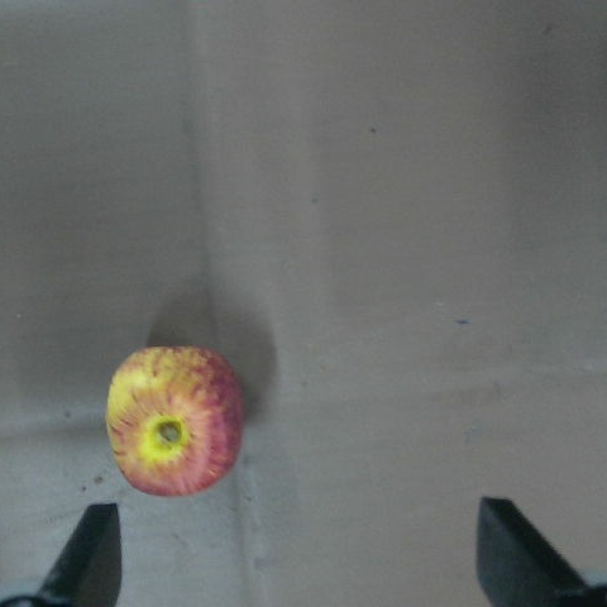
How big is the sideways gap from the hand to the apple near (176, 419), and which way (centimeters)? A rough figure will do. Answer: Probably 4 centimeters to the left.
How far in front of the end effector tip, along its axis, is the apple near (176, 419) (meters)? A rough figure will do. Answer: About 0.09 meters, forward only.
